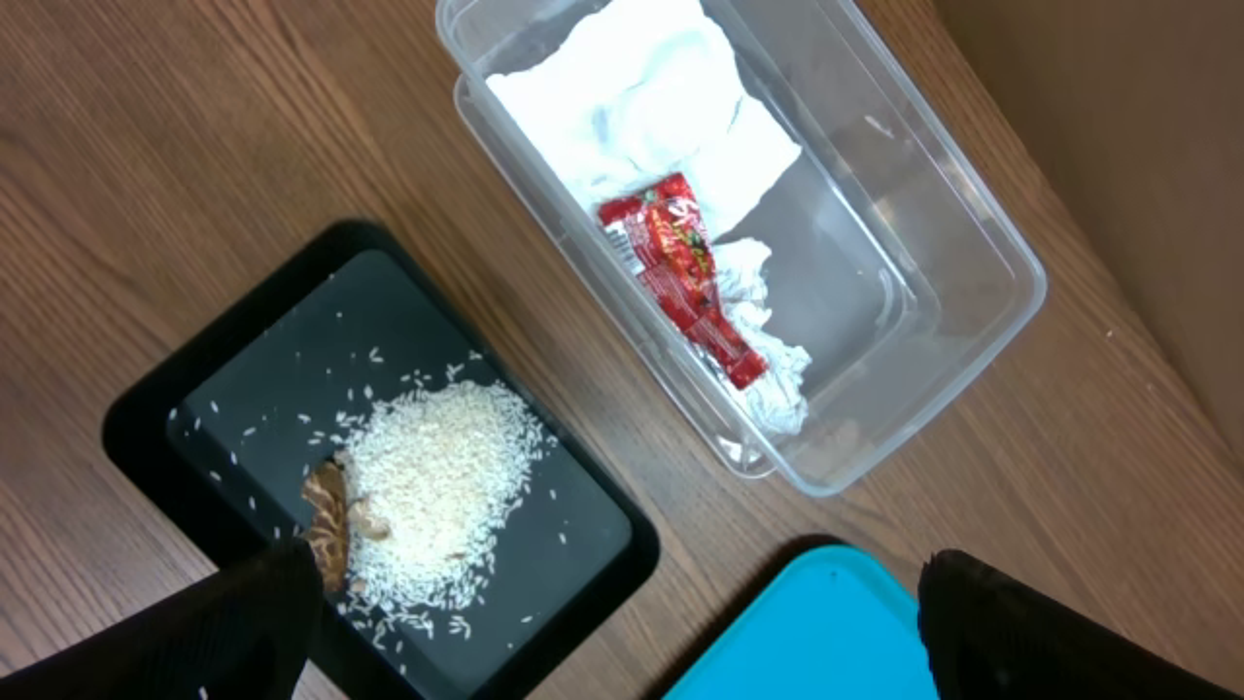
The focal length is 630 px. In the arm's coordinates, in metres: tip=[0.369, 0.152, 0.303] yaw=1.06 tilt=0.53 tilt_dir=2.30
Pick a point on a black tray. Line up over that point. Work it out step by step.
Black tray: pixel (346, 302)
Going straight down, the gripper lands at: (534, 425)
Offset right in the image ≈ -0.114 m
Offset up in the image ≈ 0.074 m
Image right, in the arm's axes = (cos(yaw), sin(yaw)) = (cos(1.06), sin(1.06)) = (0.489, 0.872)
Image up, in the arm's axes = (-sin(yaw), cos(yaw)) = (-0.872, 0.489)
Move = offset right × image right + offset up × image up = -0.114 × (0.489, 0.872) + 0.074 × (-0.872, 0.489) = (-0.120, -0.063) m
Target = tip + move = (0.369, 0.152) + (-0.120, -0.063) = (0.249, 0.089) m
Distance to move = √((-0.120)² + (-0.063)²) = 0.136 m
Lined up to begin with (within 0.02 m)? 0.136 ≥ 0.02, so no
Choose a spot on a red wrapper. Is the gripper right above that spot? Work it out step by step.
Red wrapper: pixel (654, 224)
Going straight down, the gripper lands at: (534, 425)
Offset right in the image ≈ 0.067 m
Offset up in the image ≈ 0.121 m
Image right, in the arm's axes = (cos(yaw), sin(yaw)) = (cos(1.06), sin(1.06)) = (0.489, 0.872)
Image up, in the arm's axes = (-sin(yaw), cos(yaw)) = (-0.872, 0.489)
Move = offset right × image right + offset up × image up = 0.067 × (0.489, 0.872) + 0.121 × (-0.872, 0.489) = (-0.073, 0.118) m
Target = tip + move = (0.369, 0.152) + (-0.073, 0.118) = (0.296, 0.270) m
Distance to move = √((-0.073)² + 0.118²) = 0.139 m
Lined up (within 0.02 m)? 0.139 ≥ 0.02, so no
